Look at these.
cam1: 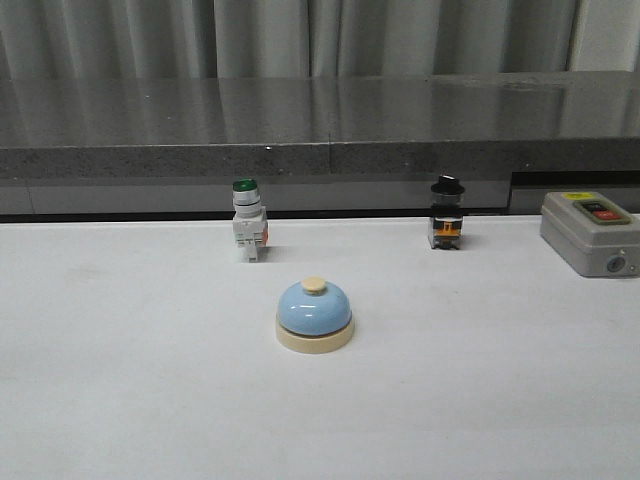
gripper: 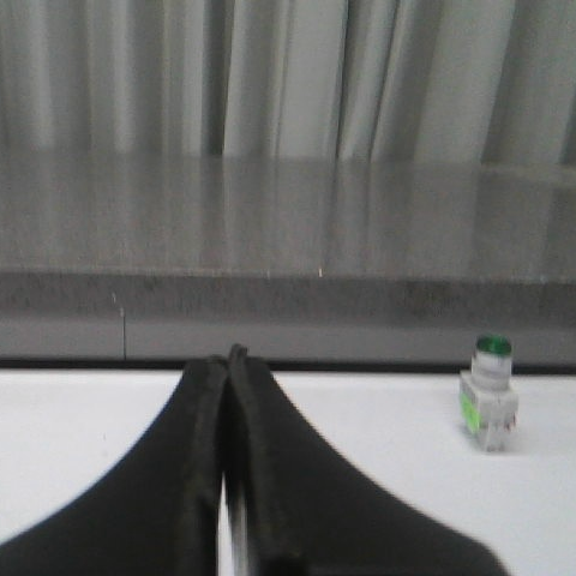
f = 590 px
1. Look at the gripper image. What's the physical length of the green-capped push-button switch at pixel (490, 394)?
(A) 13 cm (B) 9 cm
B
